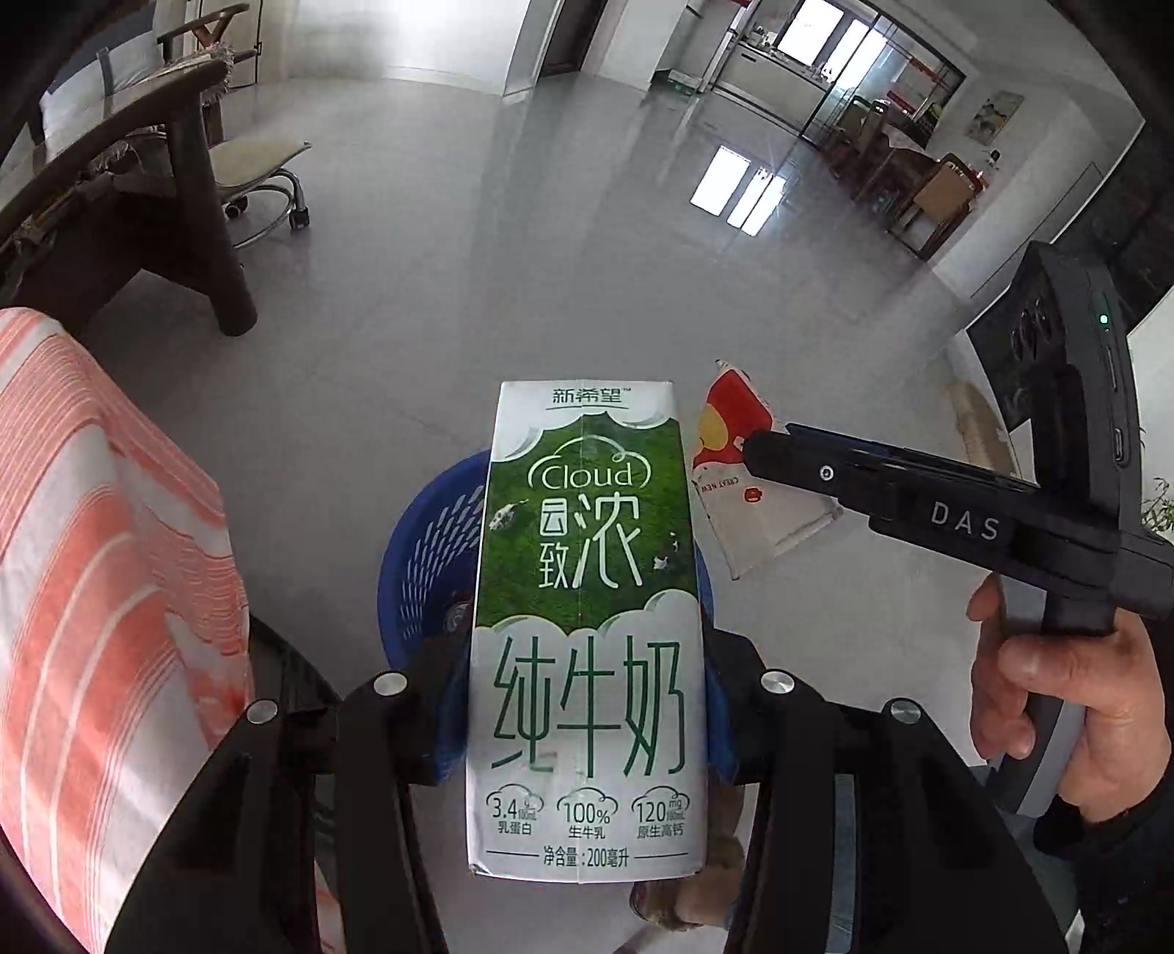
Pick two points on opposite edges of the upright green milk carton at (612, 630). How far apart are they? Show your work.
Physical span ≈ 4.5 cm
Opposite edges: (473, 634), (700, 629)
Span in pixels = √((700 - 473)² + (634 - 629)²) = 227 px
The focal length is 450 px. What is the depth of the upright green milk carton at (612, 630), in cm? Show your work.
Depth = focal length · physical span / span in pixels = 450 · 4.5 / 227 = 8.9 cm
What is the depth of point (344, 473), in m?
0.546
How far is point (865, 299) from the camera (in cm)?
144.0
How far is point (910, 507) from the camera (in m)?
0.095
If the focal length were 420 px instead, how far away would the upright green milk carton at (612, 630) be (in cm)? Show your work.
Depth = focal length · physical span / span in pixels = 420 · 4.5 / 227 = 8.3 cm
